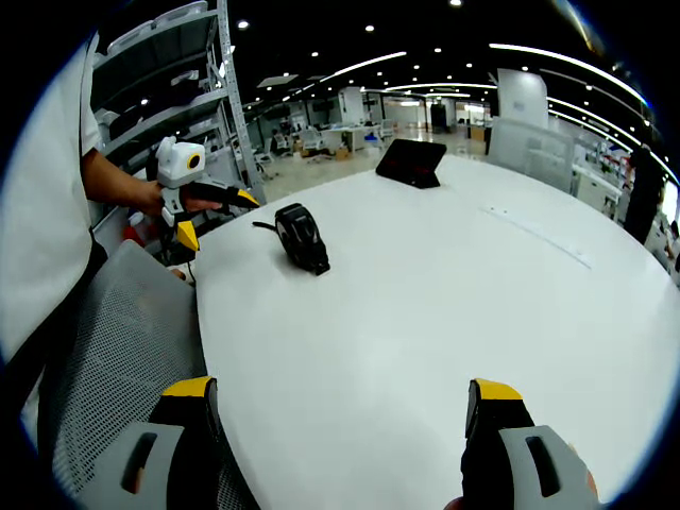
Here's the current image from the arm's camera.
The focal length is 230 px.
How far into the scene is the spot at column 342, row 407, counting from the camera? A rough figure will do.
Roughly 17 cm
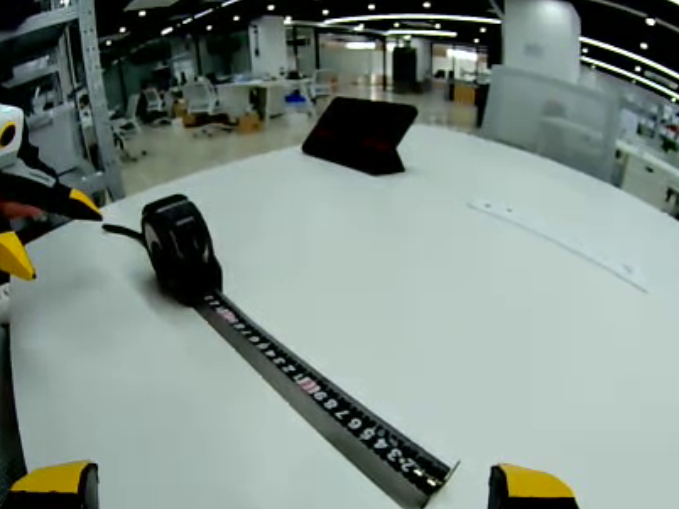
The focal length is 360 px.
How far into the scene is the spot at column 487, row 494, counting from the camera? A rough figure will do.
Roughly 15 cm
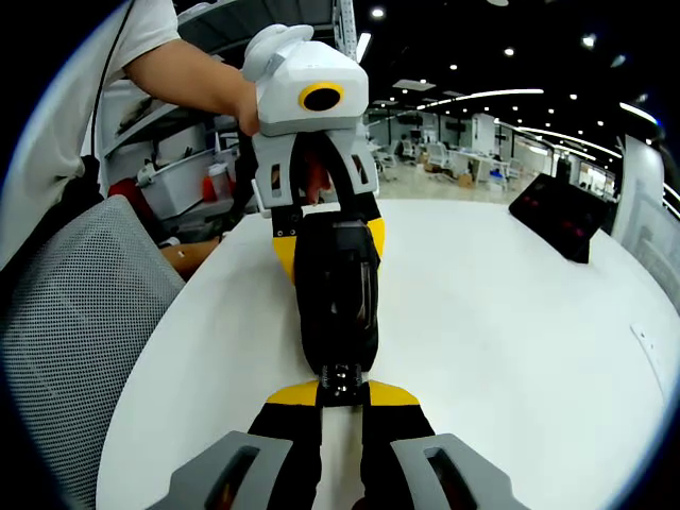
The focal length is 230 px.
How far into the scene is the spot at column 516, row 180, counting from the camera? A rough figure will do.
Roughly 359 cm
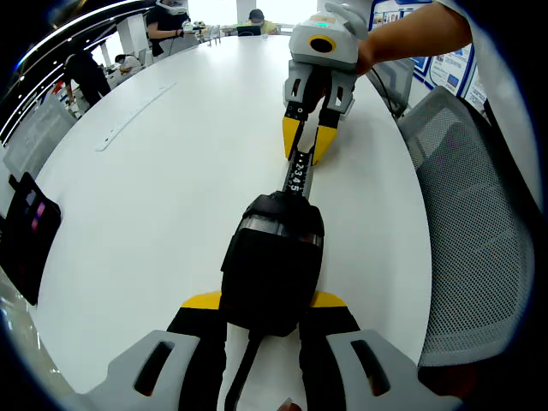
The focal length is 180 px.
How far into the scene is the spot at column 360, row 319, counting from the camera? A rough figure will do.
Roughly 13 cm
